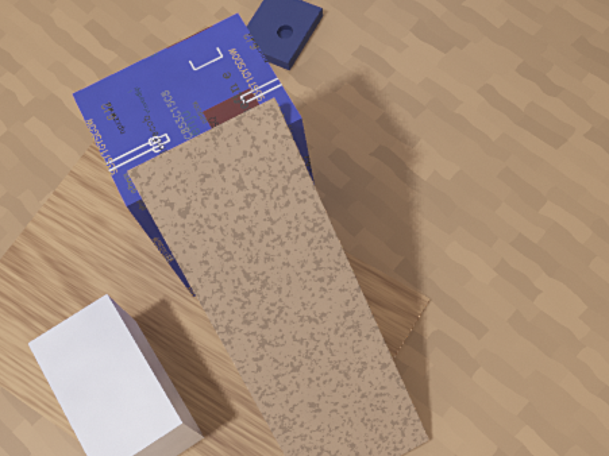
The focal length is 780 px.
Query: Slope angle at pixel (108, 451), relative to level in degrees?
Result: approximately 0 degrees
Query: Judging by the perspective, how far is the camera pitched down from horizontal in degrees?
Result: approximately 66 degrees
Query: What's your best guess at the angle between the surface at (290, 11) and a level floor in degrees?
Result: approximately 0 degrees
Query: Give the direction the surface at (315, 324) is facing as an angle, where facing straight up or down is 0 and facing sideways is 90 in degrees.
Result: approximately 44 degrees
